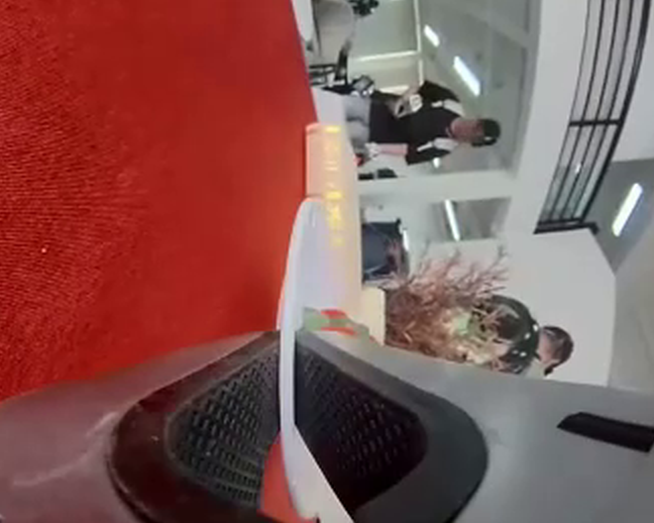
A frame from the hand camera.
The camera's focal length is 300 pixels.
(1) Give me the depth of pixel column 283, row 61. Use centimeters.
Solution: 24.3
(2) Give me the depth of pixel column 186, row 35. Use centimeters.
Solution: 10.3
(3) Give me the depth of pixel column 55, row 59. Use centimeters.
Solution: 4.9
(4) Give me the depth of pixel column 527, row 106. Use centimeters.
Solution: 244.7
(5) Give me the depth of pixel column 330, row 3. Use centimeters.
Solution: 140.8
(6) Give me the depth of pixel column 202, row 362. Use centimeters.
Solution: 8.6
